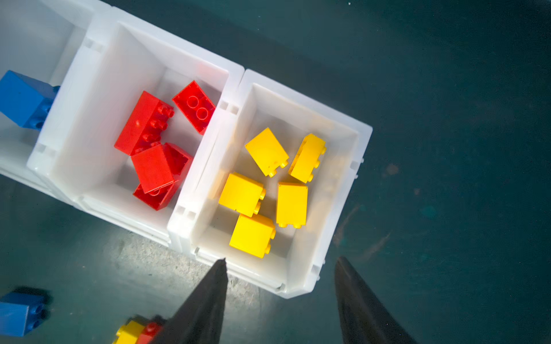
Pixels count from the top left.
### From the wrist camera, does the yellow bin seen at [354, 149] show up left or right of the gripper?
right

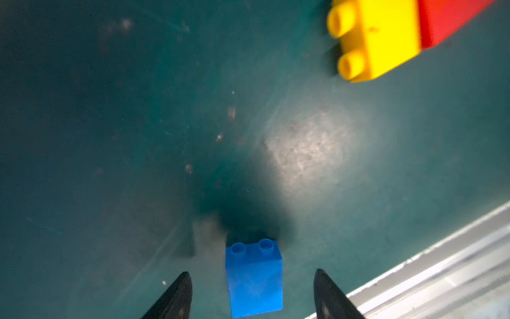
### From the wrist camera, does the metal rail seen at [442, 262] show up left or right of the gripper?
right

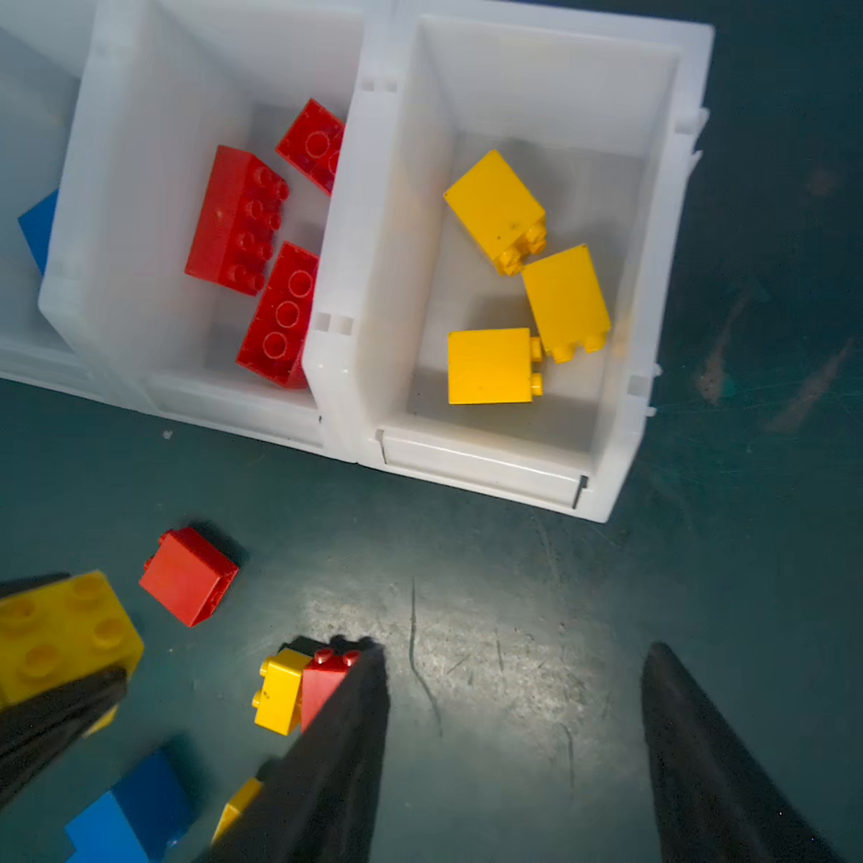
### From the wrist camera, does the blue lego seen at [37, 227] show up left or right of the gripper?
left

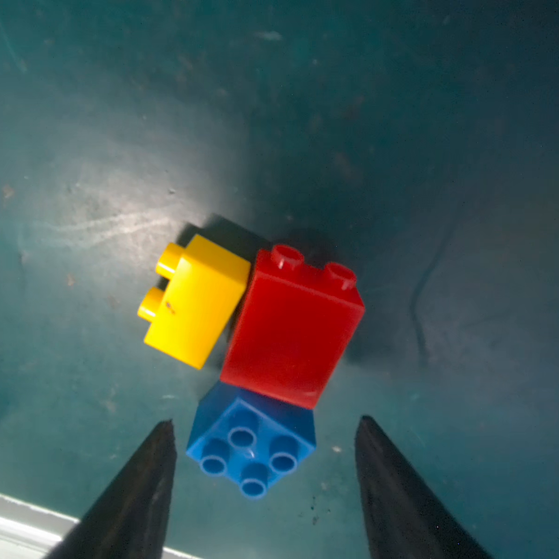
### From the wrist camera, does the yellow brick seen at [196, 301] show up left or right of the gripper?
left

